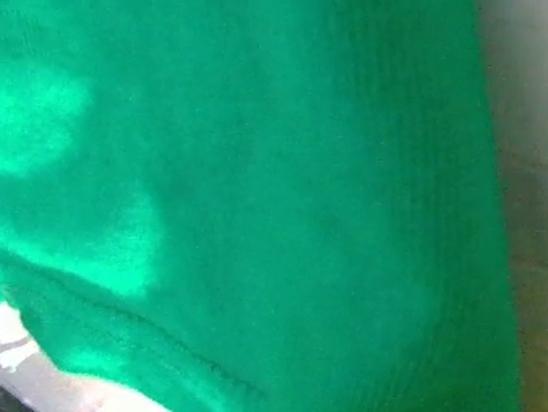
Query: Which is closer to the camera if you compare the green cloth at column 226, row 98 and the surface at column 73, row 373?
Result: the green cloth at column 226, row 98
Query: Not the pixel distance, the real one: how far is the surface at column 101, row 190 from the green cloth at column 226, row 98, in metres?
Result: 0.041 metres
Query: Give me the depth of the surface at column 101, row 190. In metres, please.
Result: 0.108 metres
